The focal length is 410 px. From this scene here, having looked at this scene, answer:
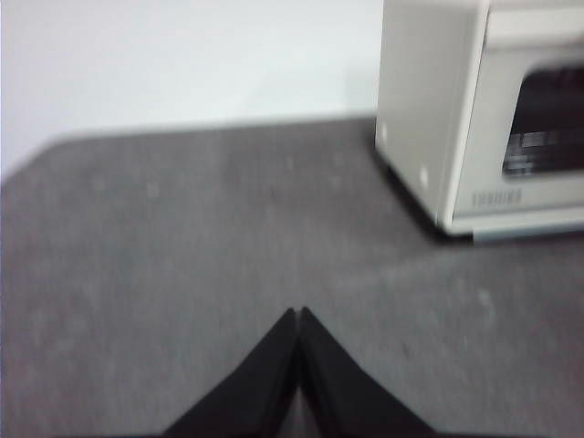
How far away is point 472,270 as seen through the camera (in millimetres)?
341

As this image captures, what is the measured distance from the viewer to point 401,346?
0.904 ft

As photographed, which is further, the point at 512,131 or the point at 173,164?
the point at 173,164

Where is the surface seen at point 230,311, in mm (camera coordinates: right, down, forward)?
(-51, 69, 311)

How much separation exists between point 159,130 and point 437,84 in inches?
20.05

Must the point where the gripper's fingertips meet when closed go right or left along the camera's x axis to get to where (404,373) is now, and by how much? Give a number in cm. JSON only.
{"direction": "right", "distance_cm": 6.4}

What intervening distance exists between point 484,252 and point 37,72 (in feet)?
2.204

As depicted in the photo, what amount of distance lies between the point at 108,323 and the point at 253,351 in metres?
0.252

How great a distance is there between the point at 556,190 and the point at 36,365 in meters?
0.404

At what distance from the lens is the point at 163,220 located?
0.433 meters

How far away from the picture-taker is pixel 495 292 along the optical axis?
0.317m

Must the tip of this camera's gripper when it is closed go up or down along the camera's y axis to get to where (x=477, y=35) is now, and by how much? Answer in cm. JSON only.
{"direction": "up", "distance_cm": 14.7}

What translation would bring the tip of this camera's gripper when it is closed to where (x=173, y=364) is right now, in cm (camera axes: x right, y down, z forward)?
(-8.2, 6.5, 14.7)

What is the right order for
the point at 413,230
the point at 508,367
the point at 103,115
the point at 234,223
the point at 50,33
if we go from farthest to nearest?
the point at 103,115, the point at 50,33, the point at 234,223, the point at 413,230, the point at 508,367

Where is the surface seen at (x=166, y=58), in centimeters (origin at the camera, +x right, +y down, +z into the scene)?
(-20.6, -25.1, 64.8)

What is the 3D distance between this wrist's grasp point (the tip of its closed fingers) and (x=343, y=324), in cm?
18.0

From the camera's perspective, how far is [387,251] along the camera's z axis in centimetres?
36.9

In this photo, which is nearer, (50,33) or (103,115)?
(50,33)

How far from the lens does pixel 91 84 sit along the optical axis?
2.144ft

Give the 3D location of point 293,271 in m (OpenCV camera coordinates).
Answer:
(-0.005, 0.044, 0.350)

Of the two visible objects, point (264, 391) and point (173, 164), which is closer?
point (264, 391)

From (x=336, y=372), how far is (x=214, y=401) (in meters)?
0.024

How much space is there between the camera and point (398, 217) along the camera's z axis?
0.417 m

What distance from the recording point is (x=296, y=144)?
607 millimetres

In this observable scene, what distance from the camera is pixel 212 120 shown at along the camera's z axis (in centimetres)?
70.6

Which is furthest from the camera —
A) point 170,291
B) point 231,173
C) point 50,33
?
point 50,33

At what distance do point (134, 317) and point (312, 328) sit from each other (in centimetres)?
24.5
